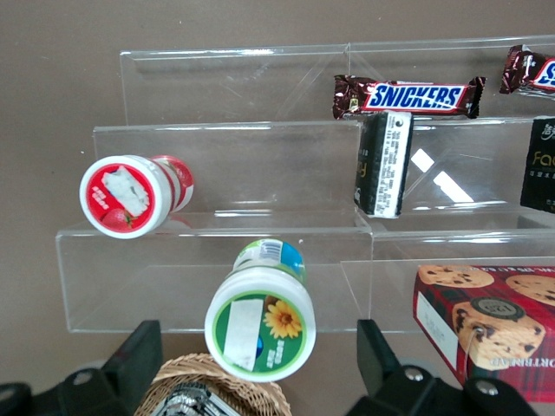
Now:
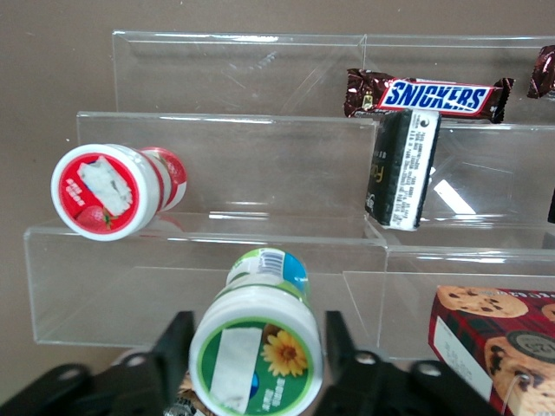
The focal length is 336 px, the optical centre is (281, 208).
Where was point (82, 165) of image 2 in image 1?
[105, 174]
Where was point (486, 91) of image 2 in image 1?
[460, 89]
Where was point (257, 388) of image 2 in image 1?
[262, 349]
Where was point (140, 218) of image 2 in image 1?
[156, 218]
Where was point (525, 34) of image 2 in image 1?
[496, 35]
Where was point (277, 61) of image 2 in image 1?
[270, 71]
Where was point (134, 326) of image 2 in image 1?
[154, 313]
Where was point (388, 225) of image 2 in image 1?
[373, 214]
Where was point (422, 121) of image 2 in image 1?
[397, 122]
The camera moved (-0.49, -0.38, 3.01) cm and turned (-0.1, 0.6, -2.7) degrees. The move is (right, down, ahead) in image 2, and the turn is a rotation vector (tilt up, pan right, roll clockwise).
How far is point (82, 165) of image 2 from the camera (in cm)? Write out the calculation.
In image 1: (105, 174)
Lens distortion: small
Without the rotation = (105, 174) rotated by (0.1, -0.6, 2.7) degrees = (102, 165)
Disparity in x = 102 - 82 = 20 px
Pixels from centre = 102 - 281 = -179 px
Depth = (focal length * move right - pixels from centre * move ahead) / disparity = (336 * (-0.49) - (-179) * 3.01) / 20 = (-164.64 - (-538.79)) / 20 = 374.15 / 20 = 18.7 cm
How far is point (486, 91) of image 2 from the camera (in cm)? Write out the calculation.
In image 1: (460, 89)
Lens distortion: small
Without the rotation = (460, 89) rotated by (0.1, -0.6, 2.7) degrees = (461, 97)
Disparity in x = 461 - 486 = -25 px
Pixels from centre = 461 - 281 = 180 px
Depth = (focal length * move right - pixels from centre * move ahead) / disparity = (336 * (-0.49) - 180 * 3.01) / (-25) = (-164.64 - 541.8) / (-25) = -706.44 / (-25) = 28.3 cm
